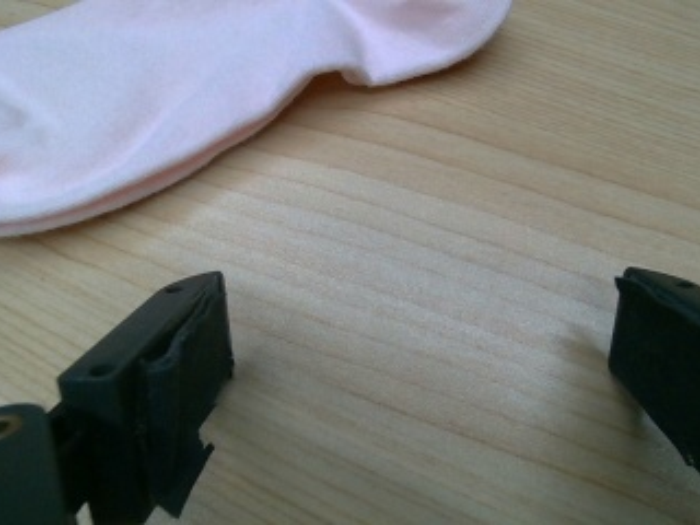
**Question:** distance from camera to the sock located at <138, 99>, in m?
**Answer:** 0.131 m or so.

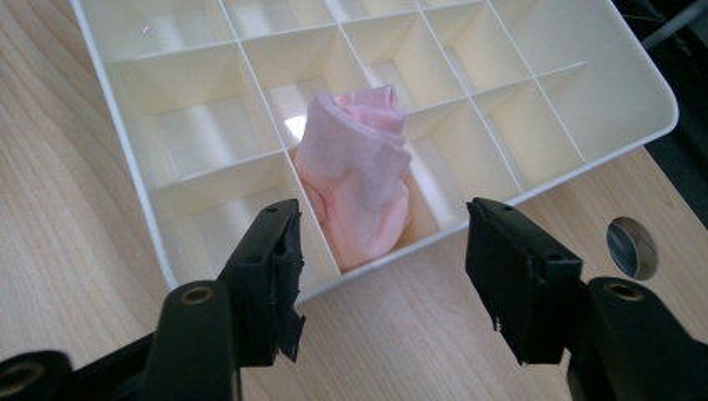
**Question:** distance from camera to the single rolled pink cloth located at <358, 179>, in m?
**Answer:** 0.160 m or so.

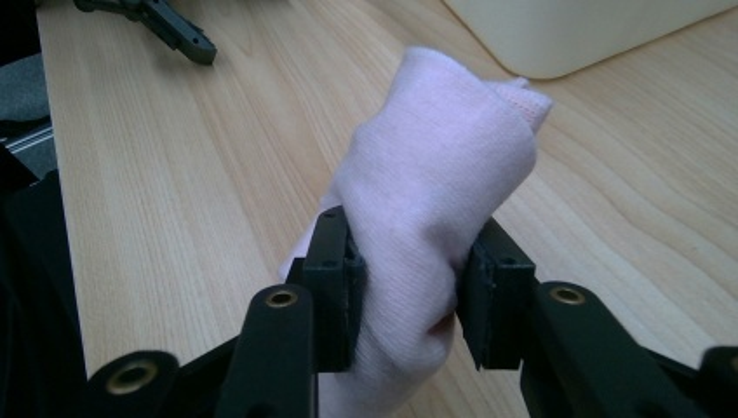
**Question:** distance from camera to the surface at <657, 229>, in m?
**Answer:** 0.158 m or so.

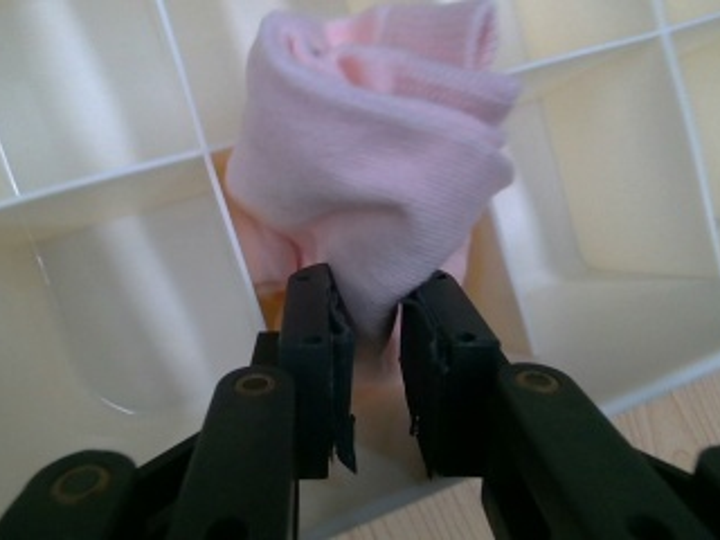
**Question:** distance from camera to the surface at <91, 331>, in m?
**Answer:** 0.131 m or so.

